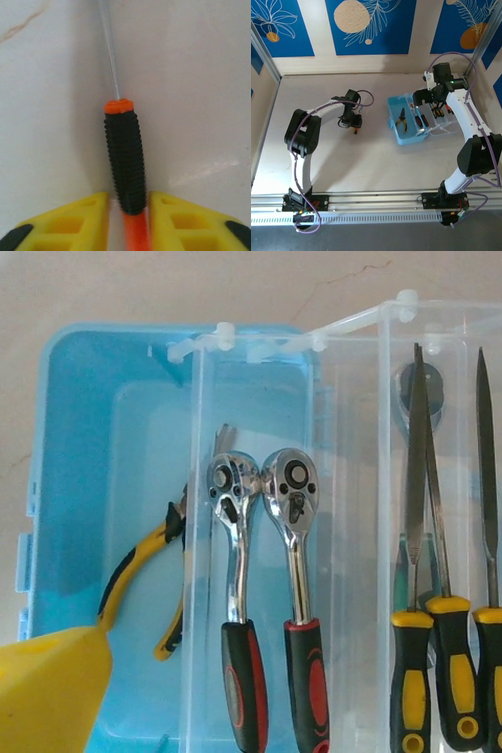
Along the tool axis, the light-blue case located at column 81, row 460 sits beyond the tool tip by 6.7 in.
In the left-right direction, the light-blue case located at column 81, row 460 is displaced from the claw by 5.7 in left.
